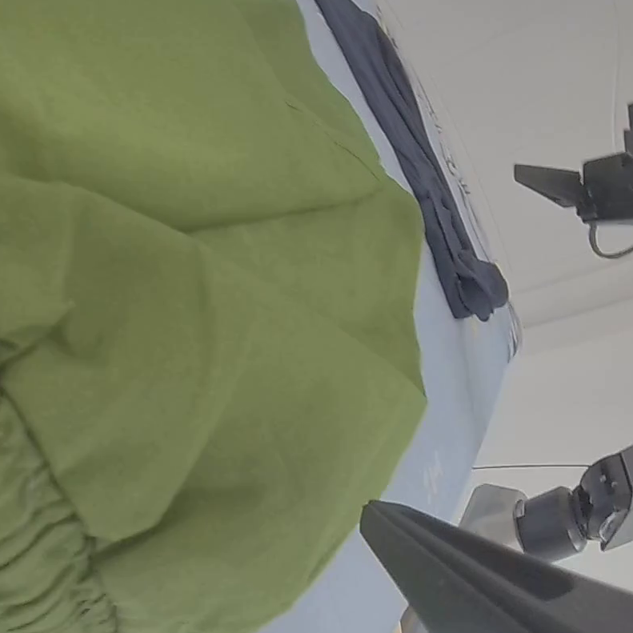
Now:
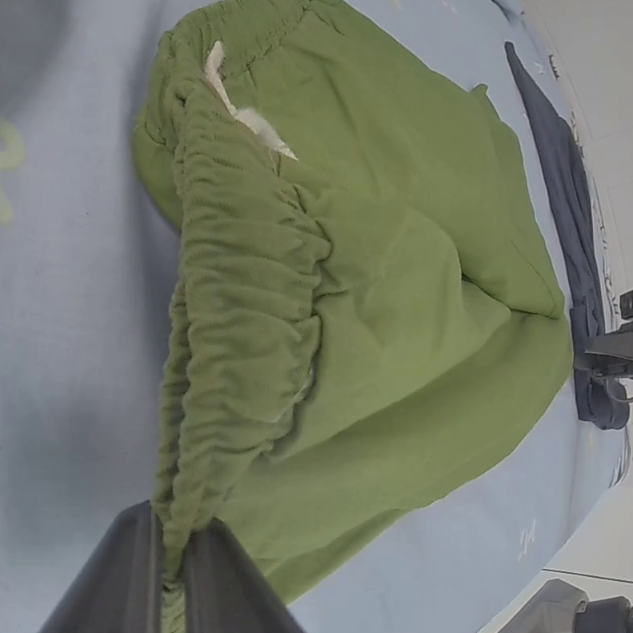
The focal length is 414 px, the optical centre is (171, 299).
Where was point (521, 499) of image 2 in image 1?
[413, 442]
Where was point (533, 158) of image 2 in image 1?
[335, 54]
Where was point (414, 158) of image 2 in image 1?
[86, 82]
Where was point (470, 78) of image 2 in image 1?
out of view
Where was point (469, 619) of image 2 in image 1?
[390, 604]
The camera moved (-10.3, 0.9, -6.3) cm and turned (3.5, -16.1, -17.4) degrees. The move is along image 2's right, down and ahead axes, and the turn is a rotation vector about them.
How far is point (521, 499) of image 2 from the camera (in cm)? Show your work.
Same point in image 1: (413, 442)
Lens distortion: too large to triangulate
Depth by eye ≈ 28.5 cm
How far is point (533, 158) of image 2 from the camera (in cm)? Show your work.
Same point in image 1: (335, 54)
Lens distortion: too large to triangulate
Depth by eye ≈ 44.8 cm
